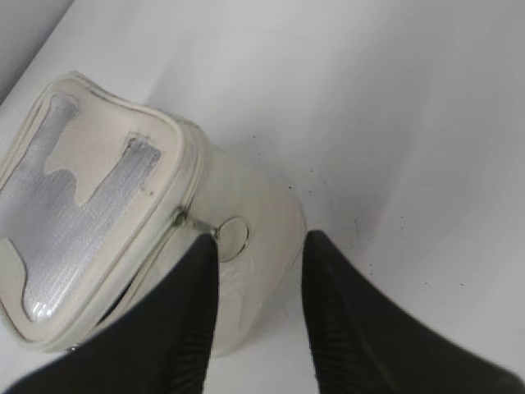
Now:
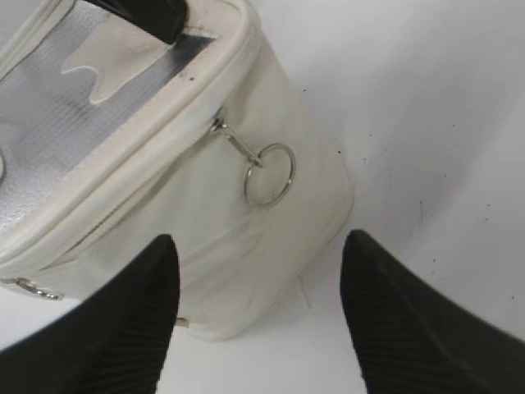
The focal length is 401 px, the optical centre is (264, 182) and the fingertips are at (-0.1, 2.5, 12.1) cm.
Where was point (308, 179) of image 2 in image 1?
[265, 226]
